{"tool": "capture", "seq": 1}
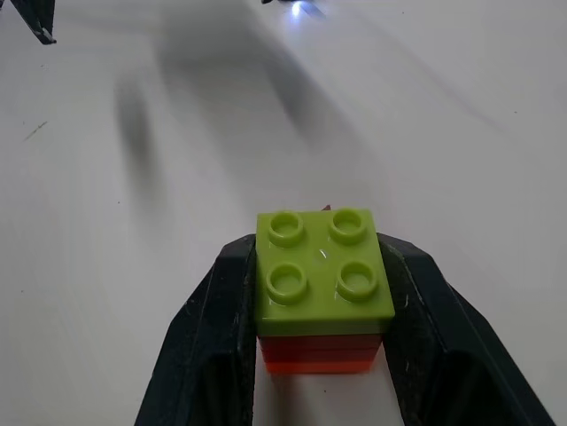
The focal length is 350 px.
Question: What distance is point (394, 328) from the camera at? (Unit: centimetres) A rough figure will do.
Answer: 8 centimeters.

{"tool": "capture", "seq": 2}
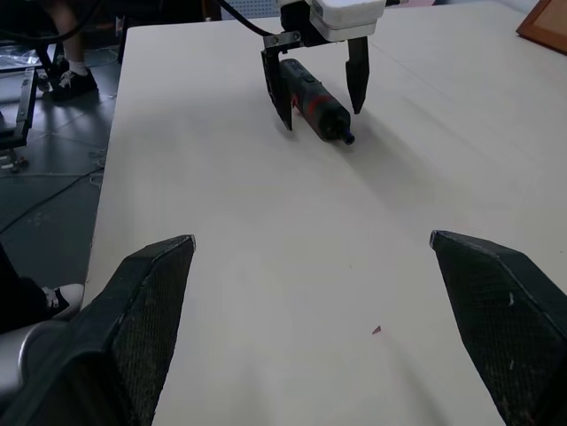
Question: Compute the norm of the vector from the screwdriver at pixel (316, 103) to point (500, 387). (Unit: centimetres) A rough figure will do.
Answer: 30 centimeters.

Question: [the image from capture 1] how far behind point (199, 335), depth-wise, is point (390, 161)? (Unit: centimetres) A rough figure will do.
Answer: 10 centimeters.

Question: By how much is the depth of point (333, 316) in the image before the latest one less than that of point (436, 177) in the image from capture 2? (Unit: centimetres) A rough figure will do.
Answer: 23 centimeters.

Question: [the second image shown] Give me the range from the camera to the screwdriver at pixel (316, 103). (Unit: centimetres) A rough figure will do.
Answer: 34 centimeters.

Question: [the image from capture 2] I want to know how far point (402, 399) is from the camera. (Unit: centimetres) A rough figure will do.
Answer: 17 centimeters.

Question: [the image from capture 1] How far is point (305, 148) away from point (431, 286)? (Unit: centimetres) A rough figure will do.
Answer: 11 centimeters.

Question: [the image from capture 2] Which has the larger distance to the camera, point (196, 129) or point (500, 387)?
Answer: Point (196, 129).

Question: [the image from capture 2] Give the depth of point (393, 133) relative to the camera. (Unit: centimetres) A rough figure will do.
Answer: 35 centimeters.

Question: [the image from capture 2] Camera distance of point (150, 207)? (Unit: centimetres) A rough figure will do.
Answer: 27 centimeters.

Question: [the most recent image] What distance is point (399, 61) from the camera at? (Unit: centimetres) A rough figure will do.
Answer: 48 centimeters.

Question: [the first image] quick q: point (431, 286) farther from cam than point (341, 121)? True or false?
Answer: False.

